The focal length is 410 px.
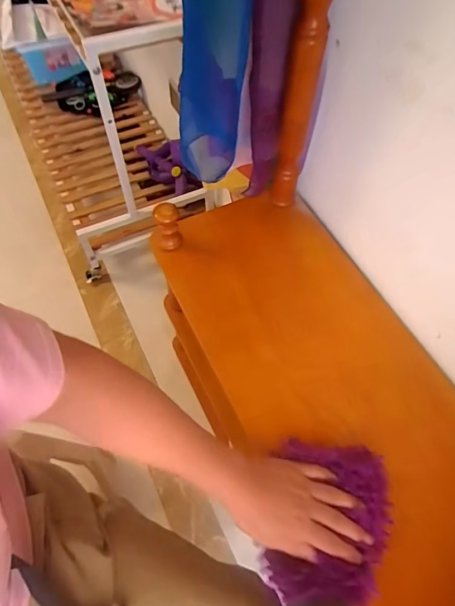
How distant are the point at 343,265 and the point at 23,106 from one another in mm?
1343

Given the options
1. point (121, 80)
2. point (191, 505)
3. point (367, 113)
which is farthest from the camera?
point (121, 80)

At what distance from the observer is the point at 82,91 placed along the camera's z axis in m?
1.365

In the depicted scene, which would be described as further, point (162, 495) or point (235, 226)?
point (162, 495)

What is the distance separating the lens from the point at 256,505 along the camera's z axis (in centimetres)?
44.5

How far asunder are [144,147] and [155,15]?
19.26 inches

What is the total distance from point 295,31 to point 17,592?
2.111ft

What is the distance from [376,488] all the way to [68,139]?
4.366 ft

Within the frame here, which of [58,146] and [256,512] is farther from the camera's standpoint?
[58,146]

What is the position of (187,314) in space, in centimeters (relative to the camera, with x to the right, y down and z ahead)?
(-6.2, 1.9, 64.4)

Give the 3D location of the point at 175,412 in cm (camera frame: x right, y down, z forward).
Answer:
(-5.6, 11.8, 44.3)

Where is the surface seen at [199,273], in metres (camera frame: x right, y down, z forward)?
(-0.045, -0.048, 0.666)

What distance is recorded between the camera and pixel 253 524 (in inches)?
17.63

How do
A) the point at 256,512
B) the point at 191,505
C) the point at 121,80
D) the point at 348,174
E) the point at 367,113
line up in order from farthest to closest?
the point at 121,80
the point at 191,505
the point at 348,174
the point at 367,113
the point at 256,512

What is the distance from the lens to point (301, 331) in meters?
0.625

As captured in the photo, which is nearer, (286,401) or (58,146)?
(286,401)

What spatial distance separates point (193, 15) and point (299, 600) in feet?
2.232

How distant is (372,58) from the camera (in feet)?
1.688

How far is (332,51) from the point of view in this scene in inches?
21.37

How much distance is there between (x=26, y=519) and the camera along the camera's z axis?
398mm

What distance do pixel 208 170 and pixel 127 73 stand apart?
3.141 ft

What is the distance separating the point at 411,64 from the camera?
17.41 inches

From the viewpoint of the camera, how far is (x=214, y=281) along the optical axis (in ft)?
2.173
